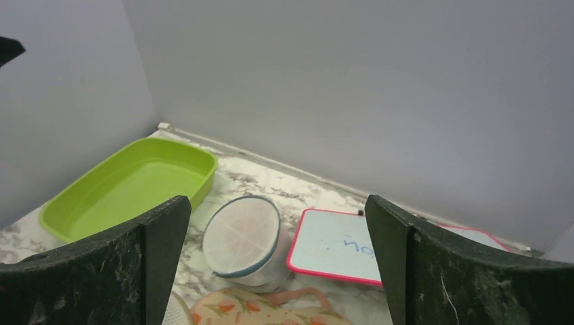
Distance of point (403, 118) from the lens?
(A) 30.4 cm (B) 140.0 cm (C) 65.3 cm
C

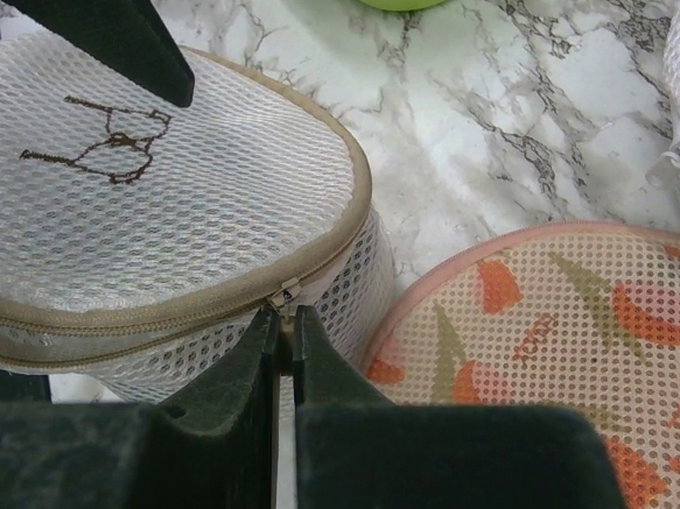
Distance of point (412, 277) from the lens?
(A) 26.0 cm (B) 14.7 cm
A

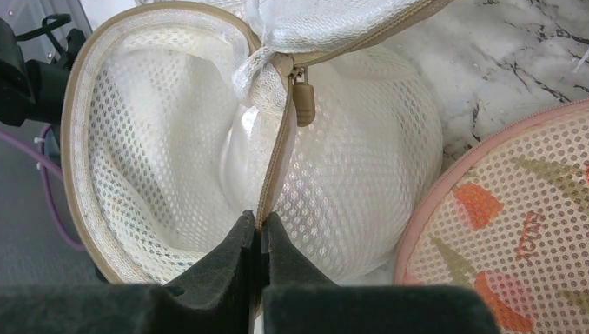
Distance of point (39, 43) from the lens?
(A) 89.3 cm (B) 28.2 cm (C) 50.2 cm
C

